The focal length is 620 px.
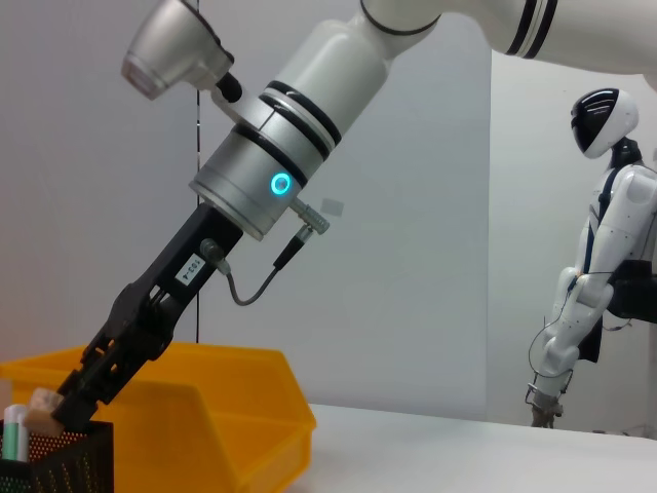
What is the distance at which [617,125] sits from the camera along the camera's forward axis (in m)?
1.863

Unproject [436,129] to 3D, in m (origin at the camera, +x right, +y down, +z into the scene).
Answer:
(0.149, -0.155, 0.811)

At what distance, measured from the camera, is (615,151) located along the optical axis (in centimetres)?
190.7

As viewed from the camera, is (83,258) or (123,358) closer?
(123,358)

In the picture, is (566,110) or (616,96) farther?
(566,110)

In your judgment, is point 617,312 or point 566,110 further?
point 566,110

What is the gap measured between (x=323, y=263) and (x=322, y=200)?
0.280 feet

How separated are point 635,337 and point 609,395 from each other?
0.245 m

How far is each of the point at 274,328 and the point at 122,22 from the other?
1.416 ft

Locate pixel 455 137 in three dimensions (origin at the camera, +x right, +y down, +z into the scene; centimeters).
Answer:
(17.2, -14.4, 80.6)

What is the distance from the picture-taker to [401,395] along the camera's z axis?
825 millimetres

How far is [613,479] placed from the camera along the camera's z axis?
0.596m

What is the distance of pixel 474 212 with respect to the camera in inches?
31.57

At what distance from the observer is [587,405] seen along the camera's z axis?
2.427 m

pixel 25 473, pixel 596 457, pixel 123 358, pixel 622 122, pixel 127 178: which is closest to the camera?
pixel 25 473

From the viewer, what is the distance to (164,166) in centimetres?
80.8

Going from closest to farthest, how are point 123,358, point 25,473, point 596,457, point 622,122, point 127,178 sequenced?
point 25,473 → point 123,358 → point 596,457 → point 127,178 → point 622,122

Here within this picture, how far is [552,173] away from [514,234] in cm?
26.9

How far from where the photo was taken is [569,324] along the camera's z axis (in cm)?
184.5

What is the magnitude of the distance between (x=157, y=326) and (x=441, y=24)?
0.589 metres

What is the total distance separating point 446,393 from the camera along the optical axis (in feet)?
2.662

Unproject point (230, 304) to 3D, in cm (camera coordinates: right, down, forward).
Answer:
(-12.9, 7.8, 88.4)

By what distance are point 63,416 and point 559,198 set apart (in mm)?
2277
